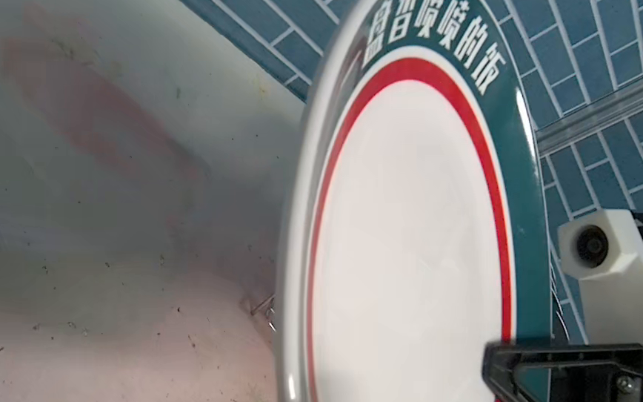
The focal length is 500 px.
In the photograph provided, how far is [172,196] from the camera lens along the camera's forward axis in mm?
394

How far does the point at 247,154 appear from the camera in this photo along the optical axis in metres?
0.507

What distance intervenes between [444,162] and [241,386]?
258 mm

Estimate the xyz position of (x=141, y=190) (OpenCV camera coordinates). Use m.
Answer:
(-0.137, -0.006, 0.369)

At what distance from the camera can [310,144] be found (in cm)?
9.4

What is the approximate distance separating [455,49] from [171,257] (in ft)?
0.853

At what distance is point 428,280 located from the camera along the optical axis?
0.591 feet

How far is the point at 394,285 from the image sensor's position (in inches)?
6.36

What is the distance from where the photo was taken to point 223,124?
1.618 feet

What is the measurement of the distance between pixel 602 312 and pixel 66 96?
355 mm

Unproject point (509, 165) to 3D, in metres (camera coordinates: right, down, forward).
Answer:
(0.080, -0.013, 0.224)

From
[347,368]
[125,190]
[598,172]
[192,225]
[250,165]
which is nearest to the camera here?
[347,368]

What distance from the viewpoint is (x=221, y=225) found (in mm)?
430

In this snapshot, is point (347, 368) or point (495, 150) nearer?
point (347, 368)

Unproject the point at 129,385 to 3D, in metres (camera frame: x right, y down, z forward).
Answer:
(-0.121, 0.108, 0.294)

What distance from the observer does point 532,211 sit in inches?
9.20

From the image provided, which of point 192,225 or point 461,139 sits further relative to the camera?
point 192,225

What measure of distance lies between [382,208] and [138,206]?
0.255 m

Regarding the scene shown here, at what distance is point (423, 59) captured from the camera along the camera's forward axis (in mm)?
167

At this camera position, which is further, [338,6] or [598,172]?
[598,172]

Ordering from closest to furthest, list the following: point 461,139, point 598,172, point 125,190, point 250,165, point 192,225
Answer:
point 461,139 < point 125,190 < point 192,225 < point 250,165 < point 598,172

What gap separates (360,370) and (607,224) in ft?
0.584

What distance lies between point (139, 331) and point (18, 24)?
0.211 metres
